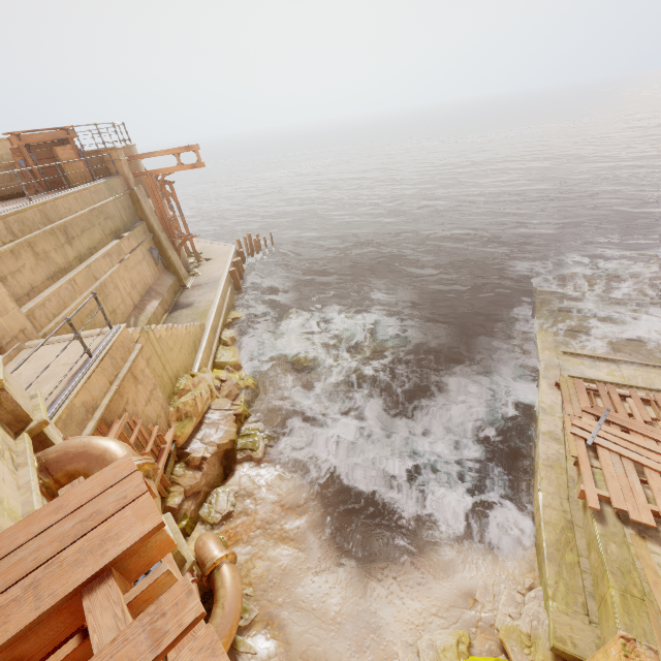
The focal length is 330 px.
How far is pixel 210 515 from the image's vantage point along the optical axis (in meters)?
8.32

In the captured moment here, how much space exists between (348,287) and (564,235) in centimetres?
1640

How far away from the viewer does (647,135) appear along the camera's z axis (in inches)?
2121

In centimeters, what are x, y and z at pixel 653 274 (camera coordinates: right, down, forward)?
(1639, -286, 1678)

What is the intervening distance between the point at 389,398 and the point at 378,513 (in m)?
4.33

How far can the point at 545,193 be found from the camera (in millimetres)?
33469

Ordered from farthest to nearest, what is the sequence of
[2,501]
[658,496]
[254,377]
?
1. [254,377]
2. [658,496]
3. [2,501]

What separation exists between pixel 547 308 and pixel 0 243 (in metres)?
19.4

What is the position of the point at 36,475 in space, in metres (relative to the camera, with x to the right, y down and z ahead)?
(-3.05, 1.51, 3.43)

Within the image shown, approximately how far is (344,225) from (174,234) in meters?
18.9

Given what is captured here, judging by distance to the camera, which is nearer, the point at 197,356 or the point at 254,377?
the point at 197,356

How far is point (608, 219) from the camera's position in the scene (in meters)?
25.4

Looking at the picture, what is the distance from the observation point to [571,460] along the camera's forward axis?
835cm

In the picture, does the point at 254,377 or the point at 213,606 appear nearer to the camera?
the point at 213,606

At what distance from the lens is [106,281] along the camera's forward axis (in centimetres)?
1229

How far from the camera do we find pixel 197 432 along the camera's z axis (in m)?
9.88

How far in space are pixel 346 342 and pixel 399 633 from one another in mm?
10254

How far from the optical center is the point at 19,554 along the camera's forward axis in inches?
61.9

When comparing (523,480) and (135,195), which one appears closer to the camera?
(523,480)

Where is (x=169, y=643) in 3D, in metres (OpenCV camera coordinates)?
(-0.59, 1.16, 1.22)

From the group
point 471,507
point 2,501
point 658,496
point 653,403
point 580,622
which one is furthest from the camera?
point 653,403

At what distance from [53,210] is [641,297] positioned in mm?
23393

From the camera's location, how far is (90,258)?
38.5 feet
